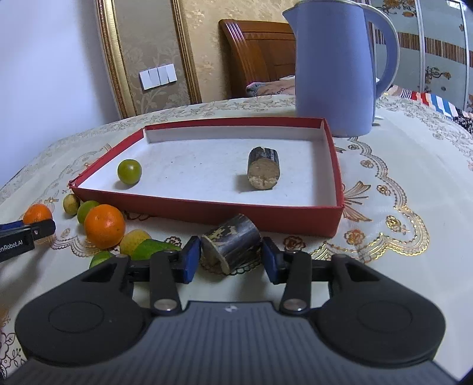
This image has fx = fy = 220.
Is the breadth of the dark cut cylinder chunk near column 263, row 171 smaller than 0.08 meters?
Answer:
yep
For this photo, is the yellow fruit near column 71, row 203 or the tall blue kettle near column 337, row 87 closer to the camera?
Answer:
The nearer one is the yellow fruit.
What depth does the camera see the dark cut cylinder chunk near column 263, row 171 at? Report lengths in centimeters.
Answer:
Roughly 21.9 centimeters from the viewpoint.
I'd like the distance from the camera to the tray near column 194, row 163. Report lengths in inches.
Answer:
Roughly 11.8 inches from the viewpoint.
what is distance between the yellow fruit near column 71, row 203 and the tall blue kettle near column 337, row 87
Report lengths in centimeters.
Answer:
41.9 centimeters or so.
